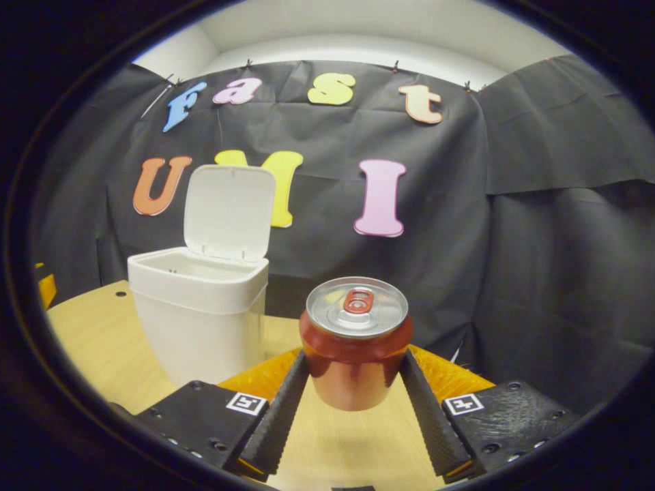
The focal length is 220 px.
lens-to-point at (x=402, y=146) distance: 694mm
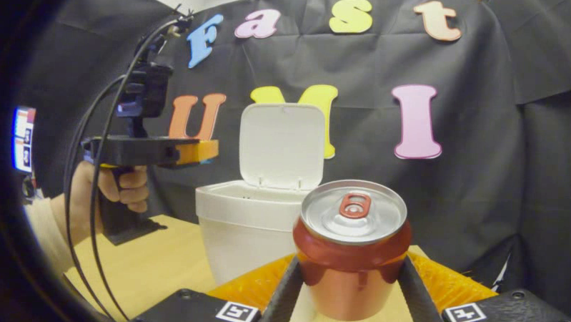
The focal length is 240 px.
lens-to-red pop can seen at (x=352, y=248) distance: 93mm
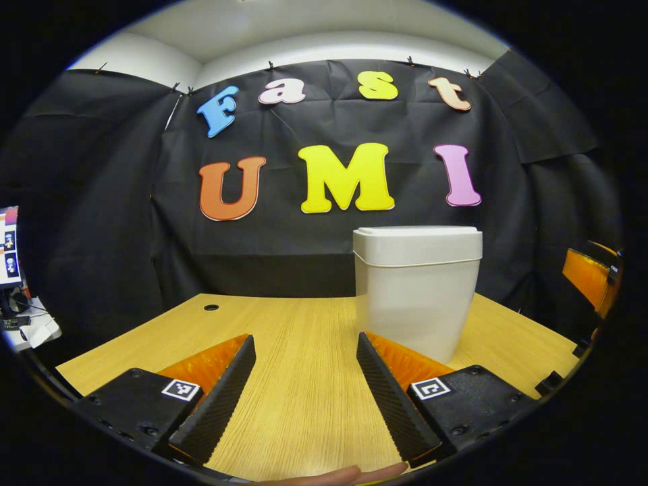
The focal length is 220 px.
lens-to-flat lid seen at (x=417, y=239) distance: 255mm
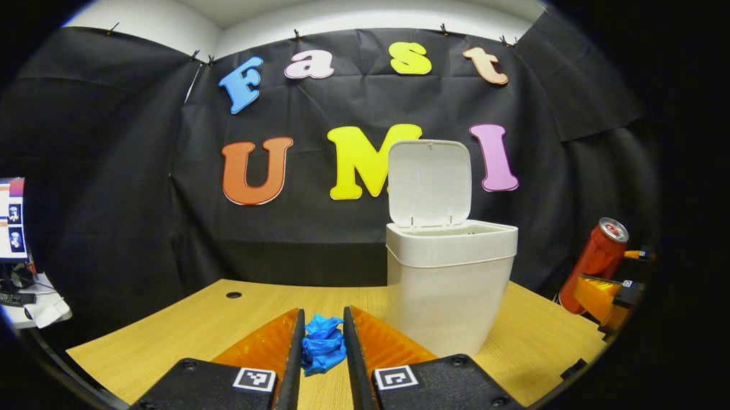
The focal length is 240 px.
lens-to-point at (x=379, y=61) distance: 808mm
